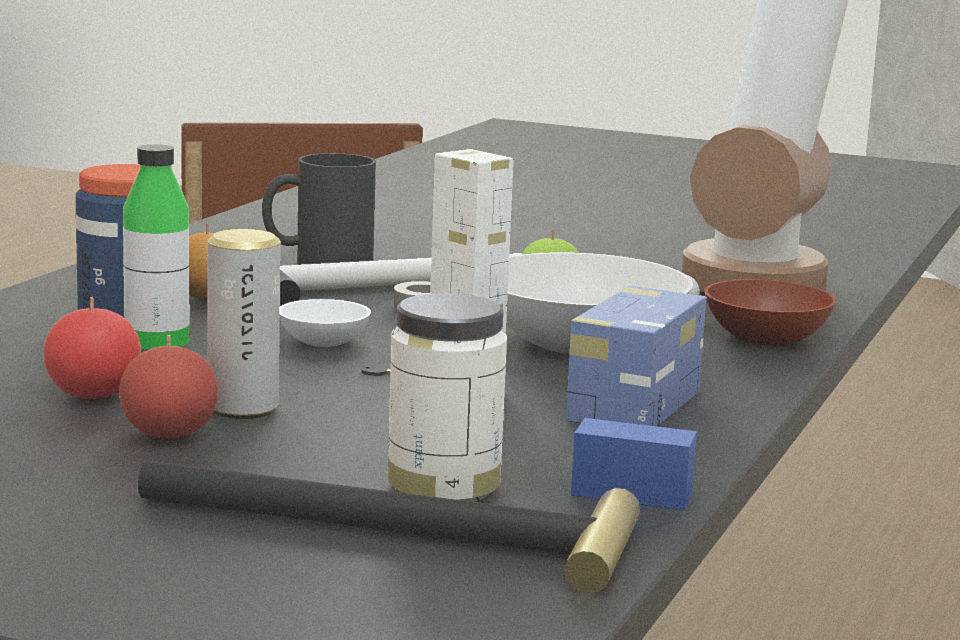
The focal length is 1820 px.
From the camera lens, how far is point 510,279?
64.28 inches

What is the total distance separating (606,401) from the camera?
1357 mm

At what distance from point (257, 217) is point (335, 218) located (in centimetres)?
27.1

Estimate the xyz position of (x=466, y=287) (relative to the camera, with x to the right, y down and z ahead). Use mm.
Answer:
(-10, -25, 1394)

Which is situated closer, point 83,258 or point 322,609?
point 322,609

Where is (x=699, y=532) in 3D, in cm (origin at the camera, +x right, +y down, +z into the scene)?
(14.2, 13.7, 117.5)

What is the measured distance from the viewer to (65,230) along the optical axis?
240.03 inches

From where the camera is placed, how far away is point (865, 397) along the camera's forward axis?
4624 millimetres

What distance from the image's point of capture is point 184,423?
1.278 meters

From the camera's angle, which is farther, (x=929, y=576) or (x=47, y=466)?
(x=929, y=576)

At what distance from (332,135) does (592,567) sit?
7.184ft

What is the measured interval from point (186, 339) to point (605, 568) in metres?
0.587

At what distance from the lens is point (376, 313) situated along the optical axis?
5.428 feet

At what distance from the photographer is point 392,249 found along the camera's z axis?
190.5 cm

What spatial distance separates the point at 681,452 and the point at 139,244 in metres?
0.531

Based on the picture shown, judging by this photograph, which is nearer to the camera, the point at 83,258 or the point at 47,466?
the point at 47,466

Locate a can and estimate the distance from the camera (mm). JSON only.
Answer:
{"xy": [244, 321], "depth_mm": 1326}

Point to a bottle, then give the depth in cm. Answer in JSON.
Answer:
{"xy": [156, 251], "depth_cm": 149.4}

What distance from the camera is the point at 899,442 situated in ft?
14.069
